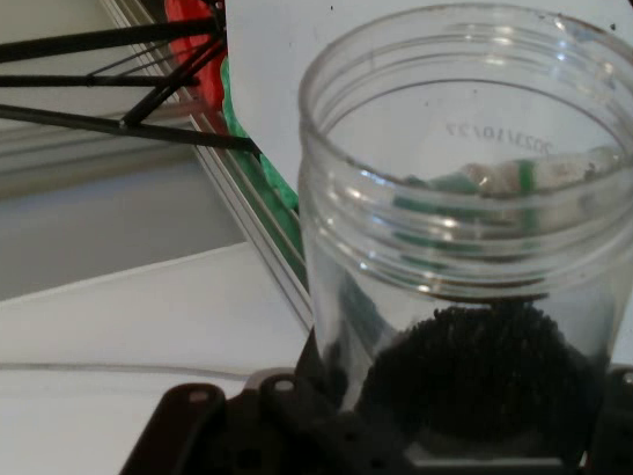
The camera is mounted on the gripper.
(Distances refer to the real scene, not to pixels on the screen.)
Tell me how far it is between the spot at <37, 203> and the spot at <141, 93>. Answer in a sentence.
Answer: From the spot at <37, 203> to the spot at <141, 93> it is 0.262 metres.
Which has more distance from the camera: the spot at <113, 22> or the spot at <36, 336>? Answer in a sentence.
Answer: Given the spot at <36, 336> and the spot at <113, 22>, the farther one from the lens is the spot at <113, 22>.
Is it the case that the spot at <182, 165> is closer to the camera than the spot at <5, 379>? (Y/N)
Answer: N
